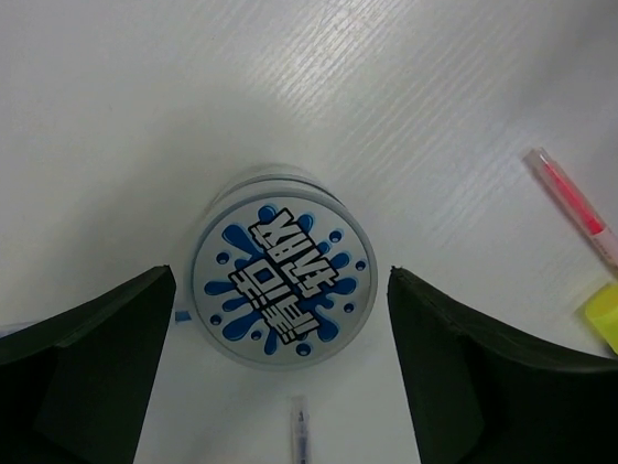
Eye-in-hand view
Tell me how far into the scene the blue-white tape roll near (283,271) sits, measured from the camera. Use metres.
~0.140 m.
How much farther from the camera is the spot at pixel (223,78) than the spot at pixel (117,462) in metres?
~0.084 m.
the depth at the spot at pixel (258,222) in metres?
~0.135 m.
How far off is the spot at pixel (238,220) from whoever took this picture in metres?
~0.134 m.
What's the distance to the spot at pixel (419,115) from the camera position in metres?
~0.201 m.
